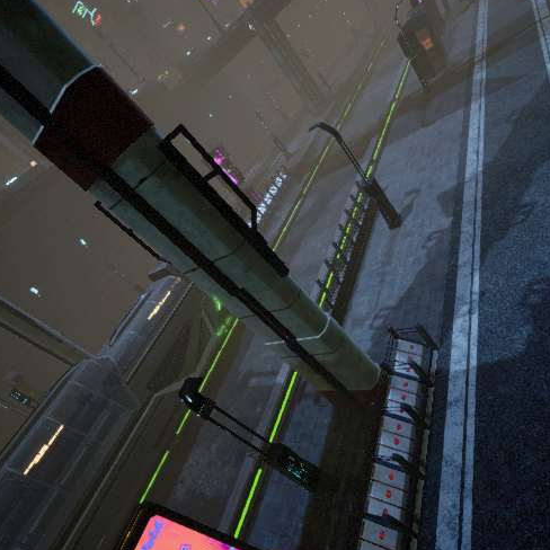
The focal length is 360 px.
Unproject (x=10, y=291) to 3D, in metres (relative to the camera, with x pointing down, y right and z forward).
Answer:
(1.27, -19.86, 28.78)

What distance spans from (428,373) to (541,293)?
3.74 m

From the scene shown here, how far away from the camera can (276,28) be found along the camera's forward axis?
127ft

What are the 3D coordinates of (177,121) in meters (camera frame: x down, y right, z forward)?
(-17.92, -11.19, 43.37)

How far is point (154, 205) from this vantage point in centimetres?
703

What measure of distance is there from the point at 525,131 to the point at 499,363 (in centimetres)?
1113

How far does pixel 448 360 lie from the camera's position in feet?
32.4

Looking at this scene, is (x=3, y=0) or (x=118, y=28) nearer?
(x=3, y=0)

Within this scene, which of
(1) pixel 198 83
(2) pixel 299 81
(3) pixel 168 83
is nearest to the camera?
(2) pixel 299 81

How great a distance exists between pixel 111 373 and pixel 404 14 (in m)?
66.3

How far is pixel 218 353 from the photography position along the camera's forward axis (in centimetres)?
2076

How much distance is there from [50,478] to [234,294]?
11220 mm

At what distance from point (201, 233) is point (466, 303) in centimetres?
835

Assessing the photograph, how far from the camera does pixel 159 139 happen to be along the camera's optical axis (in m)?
6.44

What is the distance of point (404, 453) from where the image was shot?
8554mm

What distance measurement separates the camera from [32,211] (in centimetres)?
3101

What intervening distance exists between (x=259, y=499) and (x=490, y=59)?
2678 centimetres

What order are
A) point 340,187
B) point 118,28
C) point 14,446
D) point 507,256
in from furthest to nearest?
point 118,28
point 340,187
point 14,446
point 507,256

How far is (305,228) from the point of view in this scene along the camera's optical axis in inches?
995

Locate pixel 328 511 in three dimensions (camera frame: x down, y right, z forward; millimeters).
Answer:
(6208, 1431, 9279)

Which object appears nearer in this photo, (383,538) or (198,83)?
(383,538)

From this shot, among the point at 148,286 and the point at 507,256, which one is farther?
the point at 148,286

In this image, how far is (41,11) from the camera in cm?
553
